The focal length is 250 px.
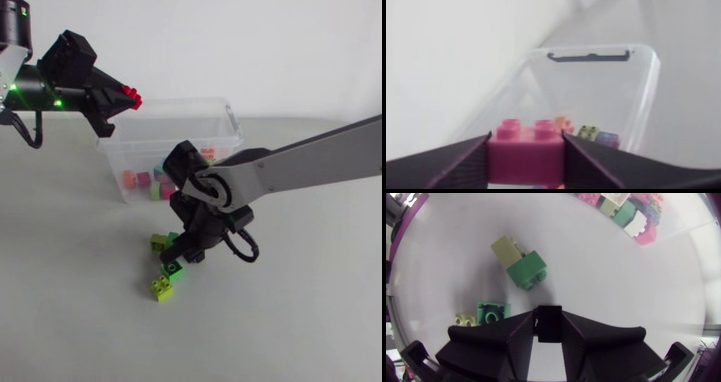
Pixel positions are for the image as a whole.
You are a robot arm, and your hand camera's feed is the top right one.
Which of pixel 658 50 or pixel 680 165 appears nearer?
pixel 680 165

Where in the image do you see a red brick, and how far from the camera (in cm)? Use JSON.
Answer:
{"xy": [527, 150], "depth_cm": 9.5}

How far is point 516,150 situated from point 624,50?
0.234 metres

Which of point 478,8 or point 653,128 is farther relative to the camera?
point 478,8

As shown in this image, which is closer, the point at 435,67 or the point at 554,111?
the point at 554,111

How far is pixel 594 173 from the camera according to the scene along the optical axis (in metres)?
0.066

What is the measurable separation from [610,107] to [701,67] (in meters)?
0.249

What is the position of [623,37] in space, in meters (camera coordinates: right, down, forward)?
(0.187, -0.147, 0.636)

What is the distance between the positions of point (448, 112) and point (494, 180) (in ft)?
1.649

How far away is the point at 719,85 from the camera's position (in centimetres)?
40.3

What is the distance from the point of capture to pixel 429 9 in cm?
47.3

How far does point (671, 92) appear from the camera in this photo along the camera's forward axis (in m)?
0.440

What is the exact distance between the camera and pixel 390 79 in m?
0.423

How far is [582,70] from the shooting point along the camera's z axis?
1.136ft

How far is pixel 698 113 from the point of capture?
381mm

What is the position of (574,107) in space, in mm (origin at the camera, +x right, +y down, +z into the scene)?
(33, 20, 391)

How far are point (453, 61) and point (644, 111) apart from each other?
459 mm

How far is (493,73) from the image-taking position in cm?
64.4
